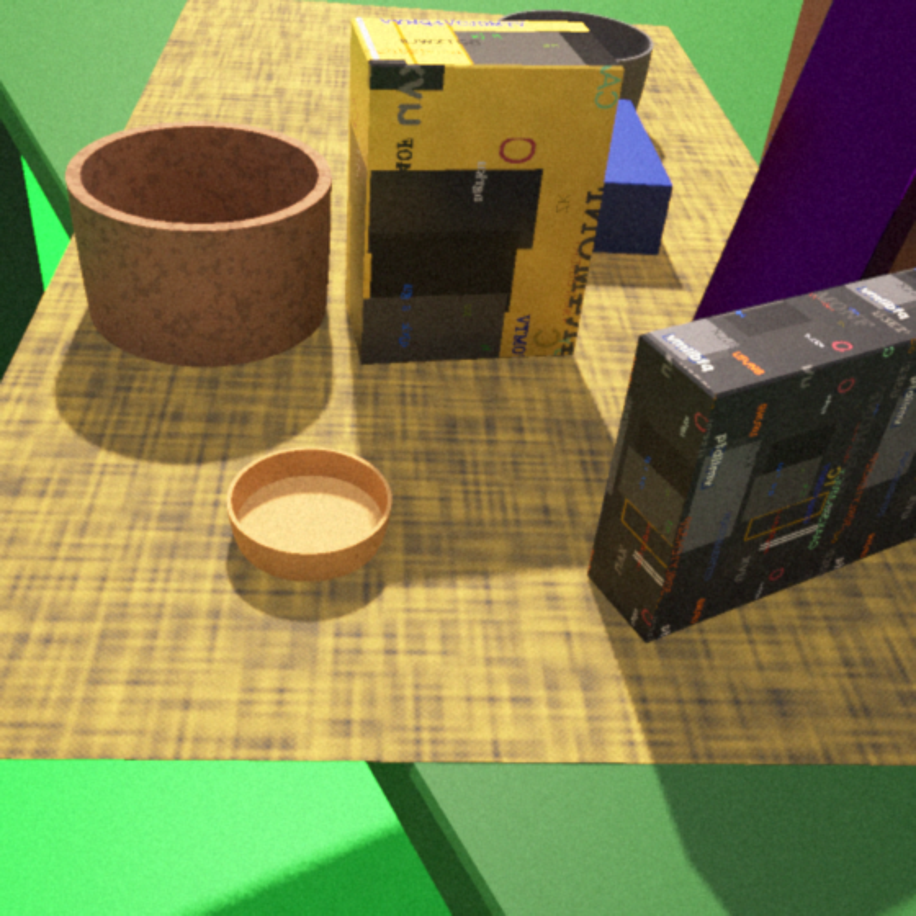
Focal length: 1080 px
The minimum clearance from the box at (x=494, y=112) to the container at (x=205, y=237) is 6 millimetres.
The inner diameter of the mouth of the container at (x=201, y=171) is 89 millimetres.
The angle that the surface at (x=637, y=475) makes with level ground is 90°.
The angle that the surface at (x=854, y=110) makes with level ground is 73°.
